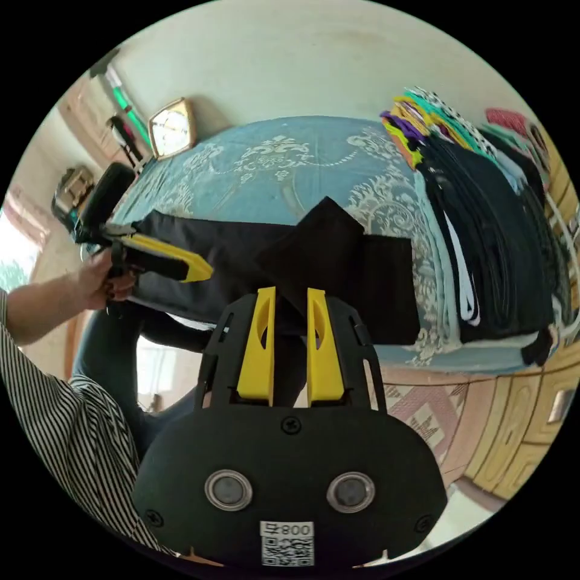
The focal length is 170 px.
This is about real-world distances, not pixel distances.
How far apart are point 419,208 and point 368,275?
0.979ft

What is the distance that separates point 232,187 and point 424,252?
59.7 cm

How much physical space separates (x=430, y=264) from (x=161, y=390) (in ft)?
5.201

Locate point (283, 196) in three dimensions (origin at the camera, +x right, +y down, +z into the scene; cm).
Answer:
(-2.7, -27.4, 42.7)

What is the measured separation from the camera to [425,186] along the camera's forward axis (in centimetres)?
31.6

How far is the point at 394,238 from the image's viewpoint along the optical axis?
12.11 inches

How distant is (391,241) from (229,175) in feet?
1.947

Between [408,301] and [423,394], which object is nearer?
[408,301]

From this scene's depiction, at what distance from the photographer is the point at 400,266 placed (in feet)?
0.951

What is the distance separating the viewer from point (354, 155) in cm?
46.5

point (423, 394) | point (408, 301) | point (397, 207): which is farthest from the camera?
point (423, 394)

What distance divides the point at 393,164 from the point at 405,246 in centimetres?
40.5

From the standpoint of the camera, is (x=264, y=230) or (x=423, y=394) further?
(x=423, y=394)

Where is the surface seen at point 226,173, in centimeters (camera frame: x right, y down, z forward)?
(-25.8, -46.6, 52.9)

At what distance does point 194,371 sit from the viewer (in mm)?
902

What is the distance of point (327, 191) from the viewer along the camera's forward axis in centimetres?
41.0

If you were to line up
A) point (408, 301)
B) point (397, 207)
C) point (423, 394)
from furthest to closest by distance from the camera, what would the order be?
point (423, 394)
point (397, 207)
point (408, 301)

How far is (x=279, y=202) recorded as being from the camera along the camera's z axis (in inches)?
16.53

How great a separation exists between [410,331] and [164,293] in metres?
0.556

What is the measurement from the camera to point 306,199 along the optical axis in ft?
1.342

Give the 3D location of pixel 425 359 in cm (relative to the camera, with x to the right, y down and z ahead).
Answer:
(29.6, 14.6, 29.3)

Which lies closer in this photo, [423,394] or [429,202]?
[429,202]

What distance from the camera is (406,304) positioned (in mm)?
268
